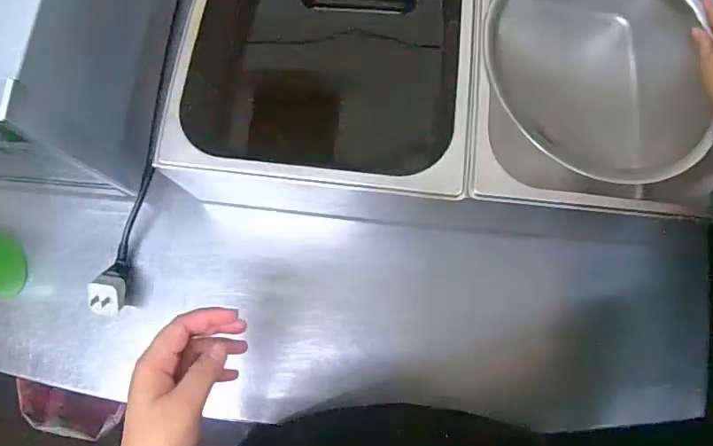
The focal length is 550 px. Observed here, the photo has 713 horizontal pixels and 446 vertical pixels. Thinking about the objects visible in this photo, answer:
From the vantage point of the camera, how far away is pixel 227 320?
0.39 metres

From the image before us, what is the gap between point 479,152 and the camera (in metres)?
0.44

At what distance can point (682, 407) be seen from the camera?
1.832 feet

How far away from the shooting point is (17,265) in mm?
578

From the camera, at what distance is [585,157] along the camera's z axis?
563 millimetres

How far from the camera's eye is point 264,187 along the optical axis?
579 mm

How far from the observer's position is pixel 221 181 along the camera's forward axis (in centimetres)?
57.3

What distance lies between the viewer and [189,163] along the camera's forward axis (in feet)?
1.47
